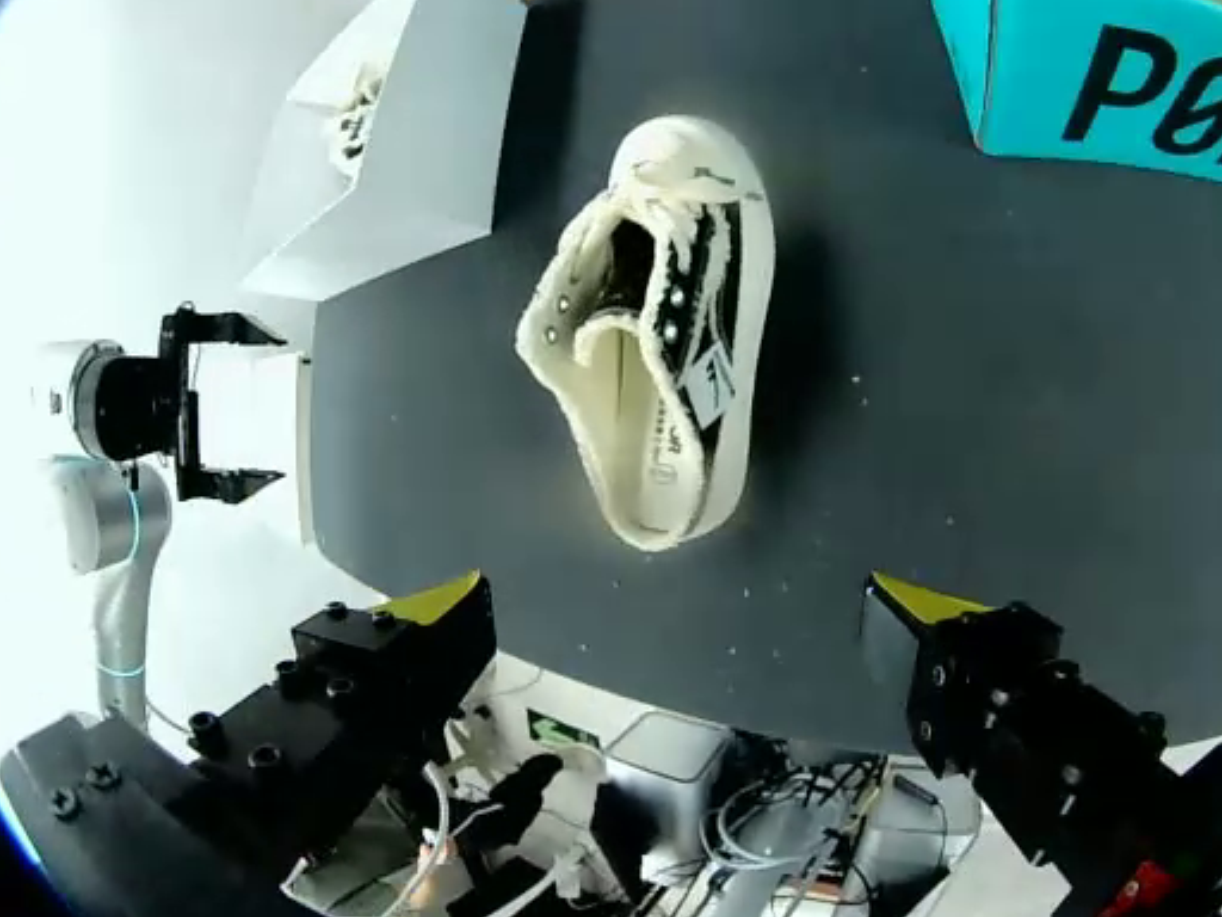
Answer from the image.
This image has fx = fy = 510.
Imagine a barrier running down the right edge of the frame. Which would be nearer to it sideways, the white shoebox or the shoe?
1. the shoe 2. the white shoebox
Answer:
1. the shoe
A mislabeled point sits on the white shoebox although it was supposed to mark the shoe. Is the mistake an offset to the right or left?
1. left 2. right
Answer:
1. left
